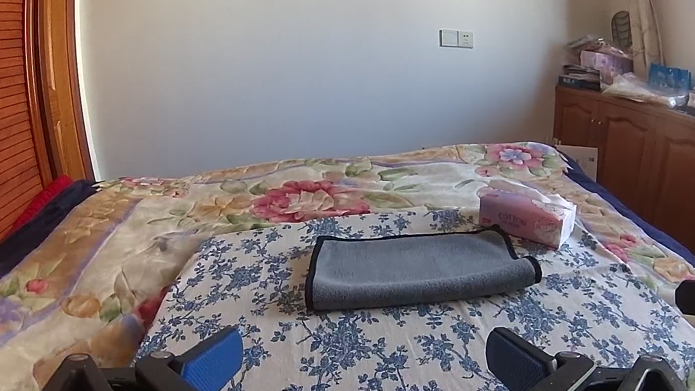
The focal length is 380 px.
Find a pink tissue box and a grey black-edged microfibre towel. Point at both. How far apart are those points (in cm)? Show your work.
Pink tissue box: at (520, 215), depth ≈ 57.8 cm
Grey black-edged microfibre towel: at (398, 271), depth ≈ 49.7 cm
Difference in the image plane ≈ 22.2 cm
Depth difference = 57.8 − 49.7 = 8.1 cm
Distance = √(difference in the image plane² + depth difference²) = √(22.2² + 8.1²) = 23.6 cm
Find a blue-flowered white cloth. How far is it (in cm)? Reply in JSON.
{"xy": [398, 369], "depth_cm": 34.4}
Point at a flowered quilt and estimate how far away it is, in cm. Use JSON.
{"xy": [90, 291], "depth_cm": 49.1}
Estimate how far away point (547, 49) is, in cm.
163.7
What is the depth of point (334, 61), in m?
1.592
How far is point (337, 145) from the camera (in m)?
1.768
